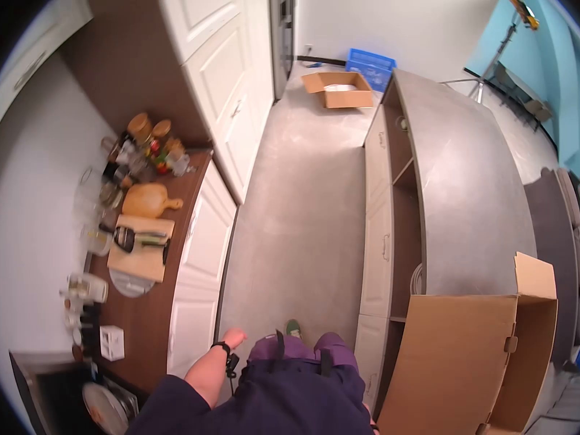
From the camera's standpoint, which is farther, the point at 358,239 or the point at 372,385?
the point at 358,239

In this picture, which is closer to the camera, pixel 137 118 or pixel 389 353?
pixel 137 118

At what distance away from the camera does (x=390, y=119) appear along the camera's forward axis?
51.11 inches

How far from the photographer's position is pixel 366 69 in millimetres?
2127

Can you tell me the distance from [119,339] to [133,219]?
20.40 inches

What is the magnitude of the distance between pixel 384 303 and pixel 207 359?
84.9 centimetres

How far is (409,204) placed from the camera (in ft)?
3.465

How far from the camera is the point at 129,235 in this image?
0.758 meters

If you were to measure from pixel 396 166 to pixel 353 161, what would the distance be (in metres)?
0.706

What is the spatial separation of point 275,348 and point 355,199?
142.0 cm

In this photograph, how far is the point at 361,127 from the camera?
196.2 cm

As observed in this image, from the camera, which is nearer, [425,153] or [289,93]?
[425,153]

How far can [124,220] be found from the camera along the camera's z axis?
2.617 ft

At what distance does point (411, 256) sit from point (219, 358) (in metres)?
0.941

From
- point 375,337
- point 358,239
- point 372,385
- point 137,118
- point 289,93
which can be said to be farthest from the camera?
point 289,93

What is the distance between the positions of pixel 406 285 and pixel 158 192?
1.181 m

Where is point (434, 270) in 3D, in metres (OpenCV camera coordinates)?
(0.502, 0.180, 0.646)

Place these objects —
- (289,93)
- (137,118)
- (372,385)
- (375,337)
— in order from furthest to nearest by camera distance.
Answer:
1. (289,93)
2. (375,337)
3. (372,385)
4. (137,118)

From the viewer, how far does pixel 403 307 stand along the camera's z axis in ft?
2.854

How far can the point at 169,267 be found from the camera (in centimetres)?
75.8

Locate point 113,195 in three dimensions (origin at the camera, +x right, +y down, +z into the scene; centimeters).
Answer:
(-85.7, -11.7, 83.0)

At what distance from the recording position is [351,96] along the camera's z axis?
6.479 feet

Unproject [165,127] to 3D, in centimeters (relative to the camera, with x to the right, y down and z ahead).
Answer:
(-49.1, -35.5, 72.8)
